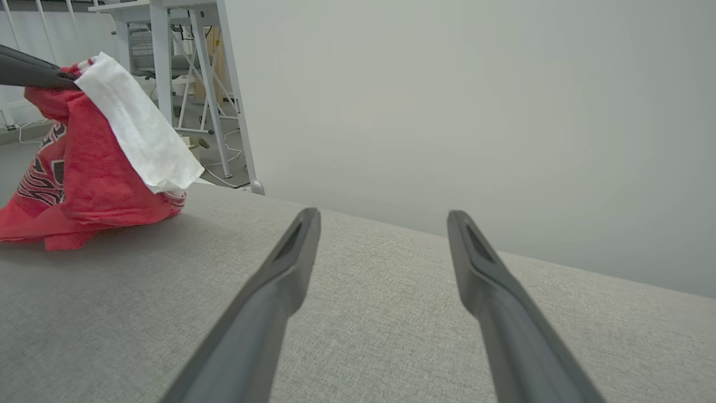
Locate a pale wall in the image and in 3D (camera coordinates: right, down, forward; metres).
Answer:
[510, 86], at (0.225, -0.170, 0.454)

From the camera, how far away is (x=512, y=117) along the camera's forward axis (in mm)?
470

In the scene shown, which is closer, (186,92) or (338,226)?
(338,226)

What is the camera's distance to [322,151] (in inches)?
27.52

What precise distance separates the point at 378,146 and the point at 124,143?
41.4 cm

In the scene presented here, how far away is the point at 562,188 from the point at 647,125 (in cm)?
13.4

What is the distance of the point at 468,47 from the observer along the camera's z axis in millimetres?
463

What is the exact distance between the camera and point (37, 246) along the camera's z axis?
39.0cm

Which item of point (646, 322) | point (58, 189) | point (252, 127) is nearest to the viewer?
point (646, 322)

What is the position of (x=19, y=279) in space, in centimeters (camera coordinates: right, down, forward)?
(-35.3, 8.2, 33.4)

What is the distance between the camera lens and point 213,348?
63 mm

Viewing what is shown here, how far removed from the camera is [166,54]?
106.0 cm

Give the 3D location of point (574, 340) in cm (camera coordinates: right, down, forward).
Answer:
(16.9, 10.9, 24.2)

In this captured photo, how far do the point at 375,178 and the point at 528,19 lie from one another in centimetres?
37.0

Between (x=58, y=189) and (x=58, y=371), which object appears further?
(x=58, y=189)

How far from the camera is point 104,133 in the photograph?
0.976 ft

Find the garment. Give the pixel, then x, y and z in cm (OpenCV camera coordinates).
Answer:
(88, 177), at (-25.6, -2.3, 30.7)

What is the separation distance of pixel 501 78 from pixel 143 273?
515mm

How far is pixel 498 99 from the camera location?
471 millimetres
